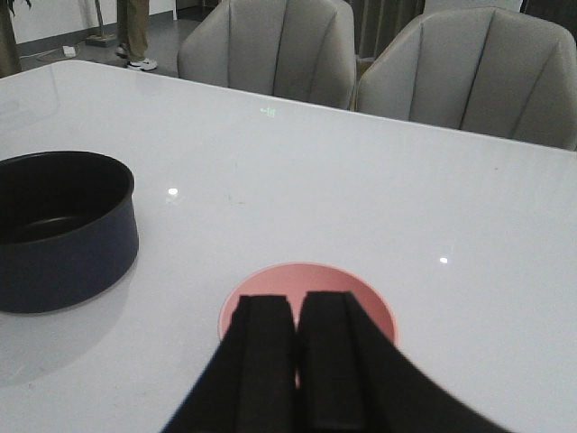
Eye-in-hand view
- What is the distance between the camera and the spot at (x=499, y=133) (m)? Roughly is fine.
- Roughly 1.01 meters
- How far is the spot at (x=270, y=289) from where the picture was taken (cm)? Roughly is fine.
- Roughly 38 centimeters
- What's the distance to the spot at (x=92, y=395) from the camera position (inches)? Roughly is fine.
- Roughly 13 inches
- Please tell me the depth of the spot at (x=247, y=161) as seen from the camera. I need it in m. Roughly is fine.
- Roughly 0.68 meters
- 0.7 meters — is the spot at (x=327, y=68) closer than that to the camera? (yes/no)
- No
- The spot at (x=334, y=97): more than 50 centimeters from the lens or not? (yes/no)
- Yes
